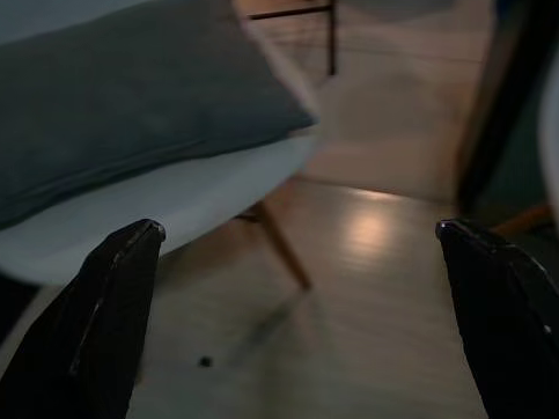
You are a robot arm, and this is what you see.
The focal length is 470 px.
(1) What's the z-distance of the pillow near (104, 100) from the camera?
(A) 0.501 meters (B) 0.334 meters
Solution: (A) 0.501 meters
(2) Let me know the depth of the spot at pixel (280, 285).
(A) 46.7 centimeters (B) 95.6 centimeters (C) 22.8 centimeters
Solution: (B) 95.6 centimeters
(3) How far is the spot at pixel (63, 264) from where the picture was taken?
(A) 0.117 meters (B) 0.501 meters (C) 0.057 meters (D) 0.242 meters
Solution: (B) 0.501 meters
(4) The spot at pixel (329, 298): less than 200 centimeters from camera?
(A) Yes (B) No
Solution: (A) Yes
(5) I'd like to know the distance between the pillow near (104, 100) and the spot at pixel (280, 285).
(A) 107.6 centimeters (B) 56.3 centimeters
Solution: (B) 56.3 centimeters
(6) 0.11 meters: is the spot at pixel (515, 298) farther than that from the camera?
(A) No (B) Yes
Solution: (A) No
